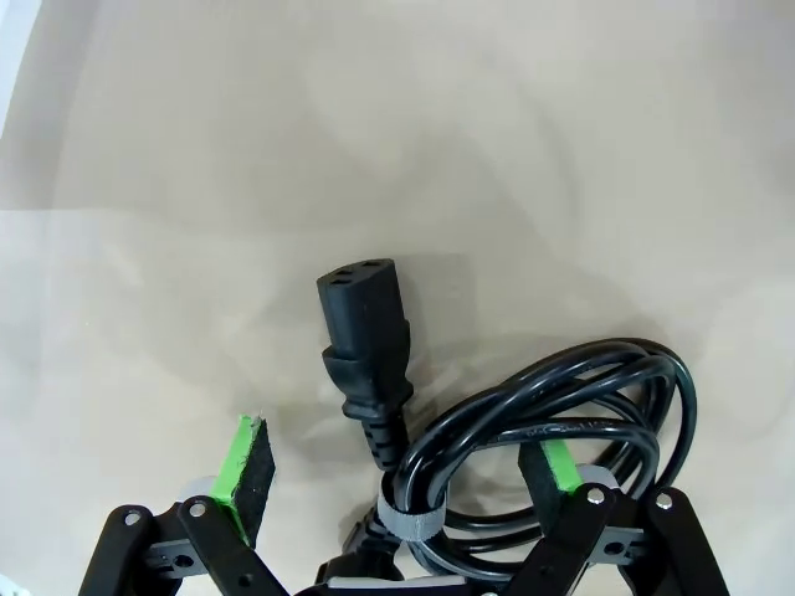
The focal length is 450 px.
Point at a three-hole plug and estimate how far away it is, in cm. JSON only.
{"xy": [363, 328], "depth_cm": 11.1}
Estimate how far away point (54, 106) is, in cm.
11.1
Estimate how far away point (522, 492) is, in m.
0.158
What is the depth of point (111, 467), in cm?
16.3
